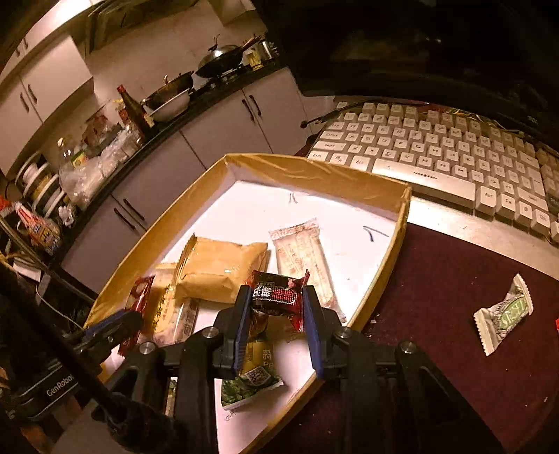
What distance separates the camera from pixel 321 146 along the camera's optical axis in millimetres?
227

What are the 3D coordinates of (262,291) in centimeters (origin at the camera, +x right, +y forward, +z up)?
(-0.9, 12.7, -3.3)

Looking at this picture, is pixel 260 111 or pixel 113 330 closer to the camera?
pixel 113 330

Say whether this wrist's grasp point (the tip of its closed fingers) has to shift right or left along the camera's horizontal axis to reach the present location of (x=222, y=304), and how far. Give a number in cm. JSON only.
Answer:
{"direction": "left", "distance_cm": 4.7}

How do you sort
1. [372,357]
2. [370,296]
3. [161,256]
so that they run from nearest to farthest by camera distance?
[372,357], [370,296], [161,256]

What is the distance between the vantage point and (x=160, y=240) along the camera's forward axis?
0.237m

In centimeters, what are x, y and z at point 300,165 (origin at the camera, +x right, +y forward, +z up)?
(2.3, 20.4, 7.0)

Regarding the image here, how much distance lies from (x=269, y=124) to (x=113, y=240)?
3.136ft

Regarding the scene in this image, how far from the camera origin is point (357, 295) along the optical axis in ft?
0.468

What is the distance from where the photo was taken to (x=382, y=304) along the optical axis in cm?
13.4

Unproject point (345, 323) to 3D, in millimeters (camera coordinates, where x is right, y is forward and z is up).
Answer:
(46, 131, -58)

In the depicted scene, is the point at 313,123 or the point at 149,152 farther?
the point at 149,152

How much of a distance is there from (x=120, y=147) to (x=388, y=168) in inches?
36.29

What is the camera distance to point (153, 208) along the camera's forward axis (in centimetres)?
78.7

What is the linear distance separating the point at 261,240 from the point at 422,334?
0.162 metres

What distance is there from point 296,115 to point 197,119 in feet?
2.141

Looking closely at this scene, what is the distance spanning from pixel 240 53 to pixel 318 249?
134.2 cm

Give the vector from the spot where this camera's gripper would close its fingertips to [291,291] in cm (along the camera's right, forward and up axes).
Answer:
(0.8, 0.1, 0.3)

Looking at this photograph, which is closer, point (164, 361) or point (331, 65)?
point (164, 361)

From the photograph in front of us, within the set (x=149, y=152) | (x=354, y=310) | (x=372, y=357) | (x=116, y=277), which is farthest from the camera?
(x=149, y=152)

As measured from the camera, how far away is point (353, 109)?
23.3 cm

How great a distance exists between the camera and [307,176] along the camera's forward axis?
8.19 inches

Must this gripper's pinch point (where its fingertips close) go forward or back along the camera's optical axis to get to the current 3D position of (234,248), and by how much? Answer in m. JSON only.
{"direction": "forward", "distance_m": 0.042}

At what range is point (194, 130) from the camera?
2.600ft

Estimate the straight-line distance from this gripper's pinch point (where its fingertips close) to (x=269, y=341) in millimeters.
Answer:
41

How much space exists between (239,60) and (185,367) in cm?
143.0

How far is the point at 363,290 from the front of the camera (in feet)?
0.472
